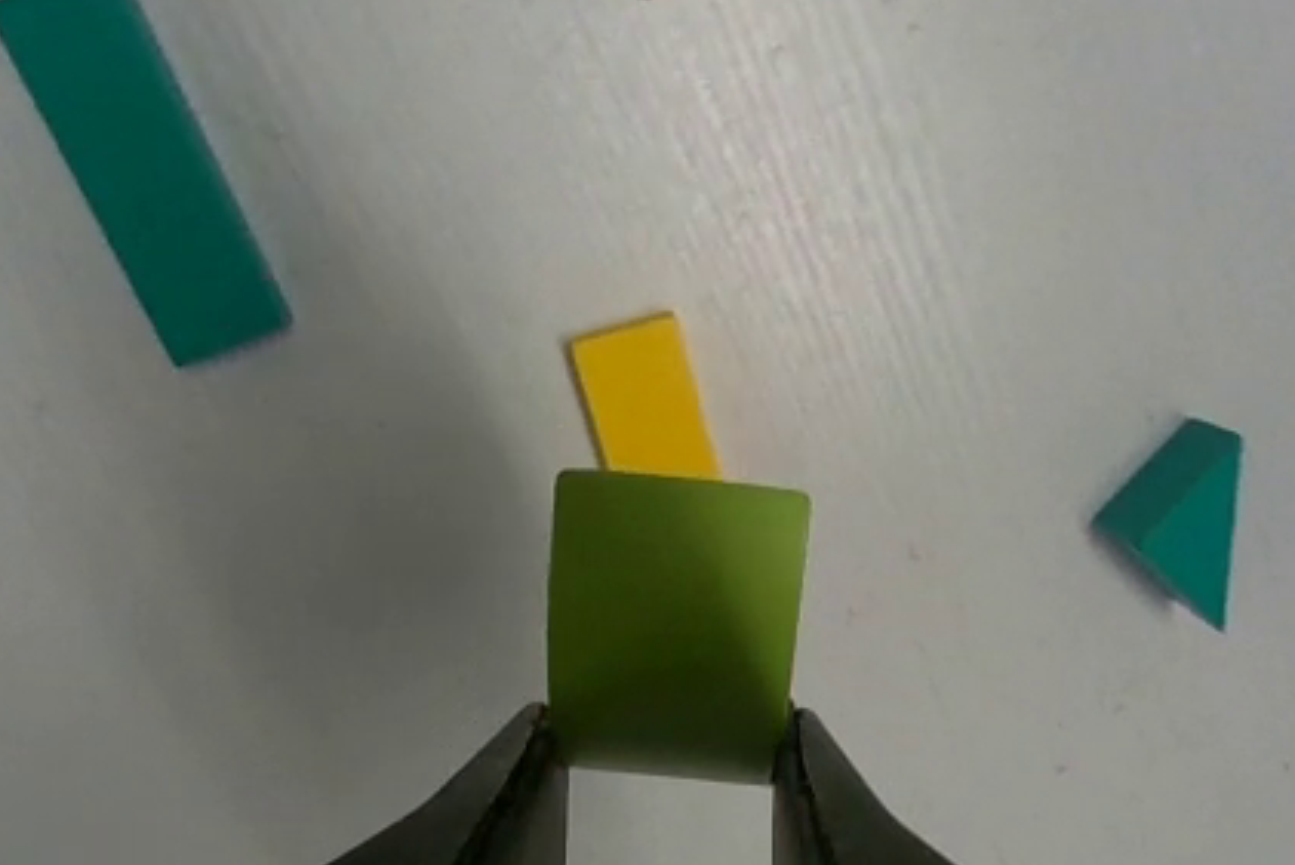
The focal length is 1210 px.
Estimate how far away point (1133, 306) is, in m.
0.289
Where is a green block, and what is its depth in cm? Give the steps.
Location: (78, 35)
Edges: (83, 192), (201, 132)
Size in the image = sqrt((201 - 83)^2 + (192 - 132)^2) = 132 px
Physical size: about 2.7 cm
Distance from the camera = focal length * physical size / size in the image = 1210 * 2.7 / 132 = 24.8 cm
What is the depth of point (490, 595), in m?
0.292
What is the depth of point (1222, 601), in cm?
29.0
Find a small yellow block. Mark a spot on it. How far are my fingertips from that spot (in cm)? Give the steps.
Where the fingertips would meet: pixel (672, 728), depth: about 14.9 cm
Small yellow block: pixel (638, 383), depth: about 26.8 cm
Ahead = object depth - fingertip depth = 26.8 - 14.9 = 11.9 cm
Right of the fingertips: about -1.3 cm
Down from the fingertips: about -6.3 cm
Straight-line distance = sqrt(ahead^2 + right^2 + down^2) = sqrt(11.9^2 + (-1.3)^2 + (-6.3)^2) = 13.5 cm
